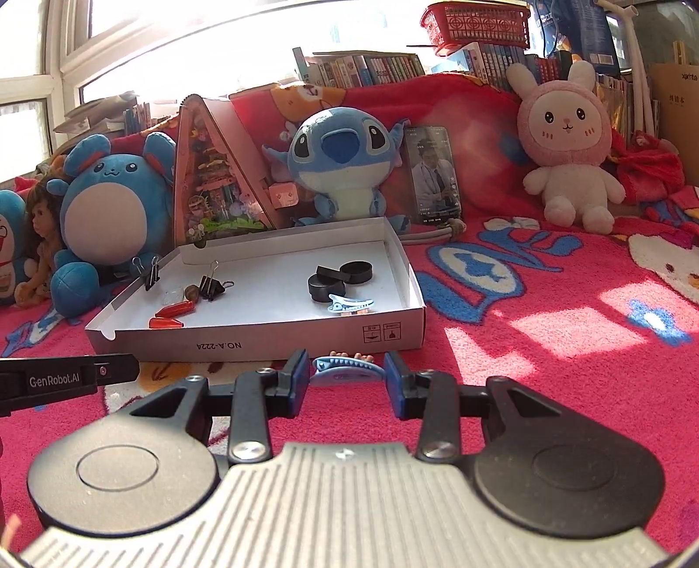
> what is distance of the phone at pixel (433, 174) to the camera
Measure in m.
0.477 metres
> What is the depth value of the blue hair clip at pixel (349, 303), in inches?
10.8 inches
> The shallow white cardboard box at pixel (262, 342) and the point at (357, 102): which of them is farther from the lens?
the point at (357, 102)
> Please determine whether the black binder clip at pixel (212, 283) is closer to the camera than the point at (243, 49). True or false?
true
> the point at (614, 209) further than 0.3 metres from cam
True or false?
true
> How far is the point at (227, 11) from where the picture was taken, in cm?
53.9 centimetres
